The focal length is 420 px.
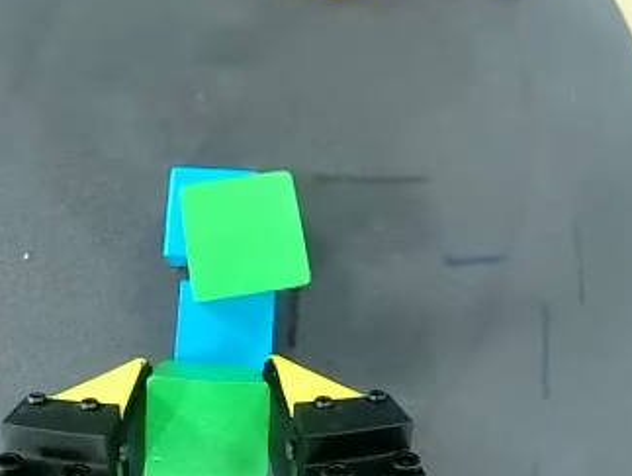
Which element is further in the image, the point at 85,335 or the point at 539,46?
the point at 539,46

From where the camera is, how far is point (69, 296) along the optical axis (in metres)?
0.140

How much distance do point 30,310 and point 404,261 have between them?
0.155 m

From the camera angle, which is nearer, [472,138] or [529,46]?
[472,138]

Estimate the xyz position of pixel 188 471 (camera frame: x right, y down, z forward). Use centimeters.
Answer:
(-2.8, 5.7, 8.6)

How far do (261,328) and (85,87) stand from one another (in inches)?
5.23

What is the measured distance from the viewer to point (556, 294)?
18.8 centimetres

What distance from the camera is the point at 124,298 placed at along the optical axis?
0.477ft

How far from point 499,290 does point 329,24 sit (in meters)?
0.152

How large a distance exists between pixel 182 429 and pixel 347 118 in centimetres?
14.3

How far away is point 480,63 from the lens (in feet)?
0.675

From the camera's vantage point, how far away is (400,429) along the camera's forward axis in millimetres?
72

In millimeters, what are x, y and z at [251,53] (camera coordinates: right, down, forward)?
(-27, -85, 177)

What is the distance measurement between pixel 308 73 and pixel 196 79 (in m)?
0.051

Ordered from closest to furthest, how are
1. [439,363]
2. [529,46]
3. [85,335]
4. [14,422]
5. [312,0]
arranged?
1. [14,422]
2. [85,335]
3. [439,363]
4. [312,0]
5. [529,46]

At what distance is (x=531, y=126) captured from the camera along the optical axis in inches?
8.05

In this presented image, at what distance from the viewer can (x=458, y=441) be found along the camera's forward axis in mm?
163

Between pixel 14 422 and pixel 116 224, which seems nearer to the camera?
pixel 14 422

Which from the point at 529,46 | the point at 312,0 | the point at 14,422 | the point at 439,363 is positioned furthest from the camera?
the point at 529,46

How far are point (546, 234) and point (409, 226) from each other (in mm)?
83

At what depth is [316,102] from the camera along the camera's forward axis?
0.584 feet

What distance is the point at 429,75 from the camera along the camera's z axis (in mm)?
195

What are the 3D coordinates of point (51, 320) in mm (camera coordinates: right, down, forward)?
(-102, 35, 137)
